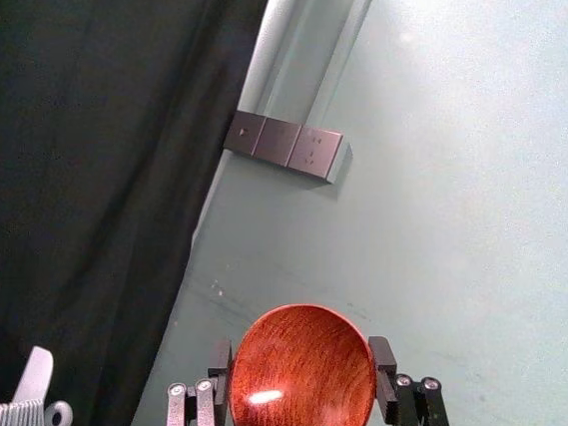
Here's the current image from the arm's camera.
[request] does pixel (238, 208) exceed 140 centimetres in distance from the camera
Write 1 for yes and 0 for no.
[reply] 0
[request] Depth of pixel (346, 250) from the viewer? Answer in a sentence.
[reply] Pixel (346, 250) lies at roughly 70.8 centimetres from the camera.
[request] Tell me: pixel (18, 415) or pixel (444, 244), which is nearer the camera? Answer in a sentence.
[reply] In the depth comparison of pixel (18, 415) and pixel (444, 244), the closer one is pixel (18, 415).
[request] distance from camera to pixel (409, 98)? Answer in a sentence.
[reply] The distance between the camera and pixel (409, 98) comes out to 69.1 centimetres.
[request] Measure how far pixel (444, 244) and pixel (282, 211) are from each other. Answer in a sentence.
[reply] The distance separating pixel (444, 244) and pixel (282, 211) is roughly 30.9 centimetres.
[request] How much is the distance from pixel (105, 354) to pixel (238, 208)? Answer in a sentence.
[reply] The straight-line distance between pixel (105, 354) and pixel (238, 208) is 43.4 centimetres.
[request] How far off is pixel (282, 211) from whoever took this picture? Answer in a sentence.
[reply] From the viewpoint of this photo, pixel (282, 211) is 78.9 centimetres away.
